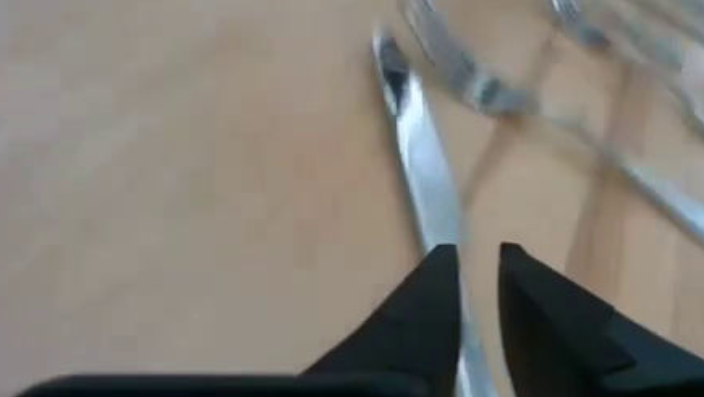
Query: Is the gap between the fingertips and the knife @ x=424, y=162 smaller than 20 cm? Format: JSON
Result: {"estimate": true}
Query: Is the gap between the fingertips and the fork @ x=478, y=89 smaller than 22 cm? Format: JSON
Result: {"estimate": true}
